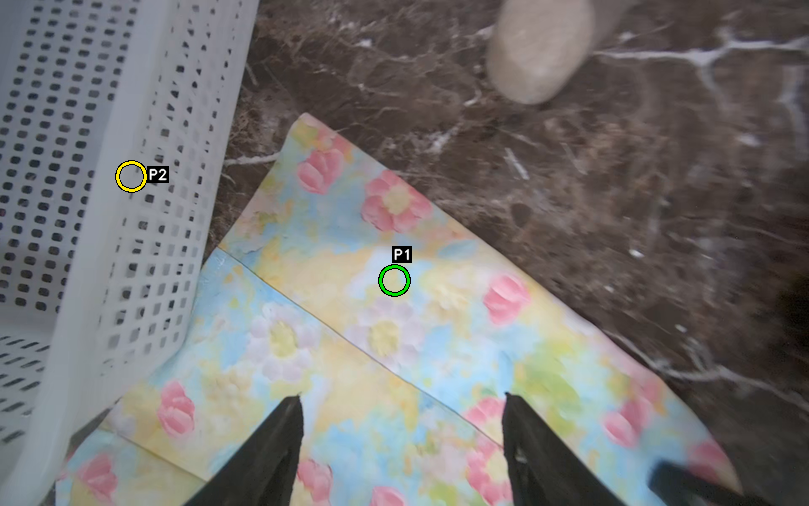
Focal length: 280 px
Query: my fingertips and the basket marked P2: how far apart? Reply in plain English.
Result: From the fingertips, the distance to the basket marked P2 comes to 156 mm.
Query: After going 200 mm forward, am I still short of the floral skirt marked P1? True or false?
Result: False
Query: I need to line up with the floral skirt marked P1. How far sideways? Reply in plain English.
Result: To line the gripper up with the floral skirt marked P1, it needs to move 5 mm to the left.
